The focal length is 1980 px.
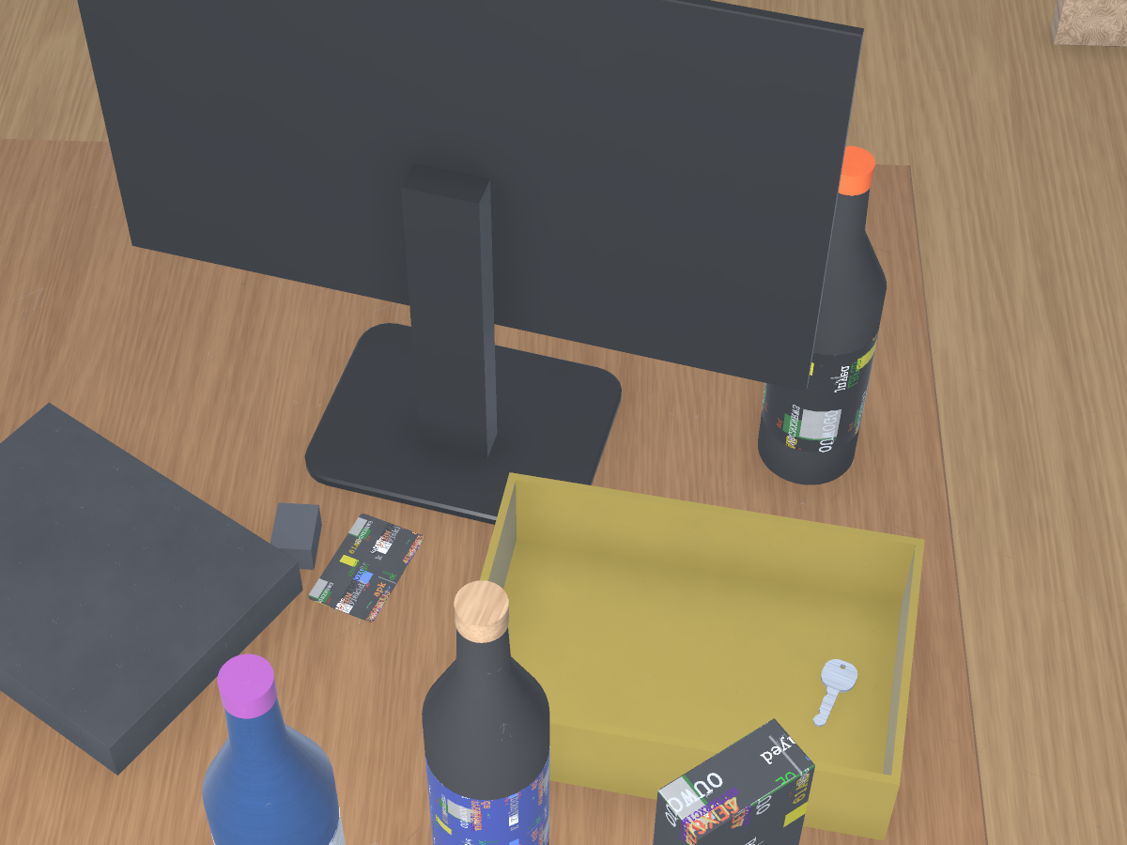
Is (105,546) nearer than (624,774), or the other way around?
(624,774)

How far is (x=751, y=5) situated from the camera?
10.355 ft

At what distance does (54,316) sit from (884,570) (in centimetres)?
70.9

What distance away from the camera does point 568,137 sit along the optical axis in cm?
128.9

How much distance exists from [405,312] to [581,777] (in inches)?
18.30

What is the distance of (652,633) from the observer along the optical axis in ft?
4.700

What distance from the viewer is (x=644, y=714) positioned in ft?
4.556

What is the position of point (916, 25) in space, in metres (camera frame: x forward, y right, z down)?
(3.127, 0.557, -0.626)

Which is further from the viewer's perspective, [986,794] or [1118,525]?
[1118,525]

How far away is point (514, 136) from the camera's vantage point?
130.1 centimetres

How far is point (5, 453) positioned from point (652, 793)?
0.552m

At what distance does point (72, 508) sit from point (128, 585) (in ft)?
0.280

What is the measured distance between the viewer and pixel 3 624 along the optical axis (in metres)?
1.391

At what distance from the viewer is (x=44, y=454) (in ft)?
4.886

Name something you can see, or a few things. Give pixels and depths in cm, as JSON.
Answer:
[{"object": "bottle", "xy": [486, 734], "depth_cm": 114.1}, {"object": "block", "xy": [298, 532], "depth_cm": 146.0}]

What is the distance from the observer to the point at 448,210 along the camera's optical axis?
1333mm

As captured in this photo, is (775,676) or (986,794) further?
(986,794)

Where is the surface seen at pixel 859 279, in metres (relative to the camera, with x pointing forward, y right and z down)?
(1.372, 0.205, -0.099)
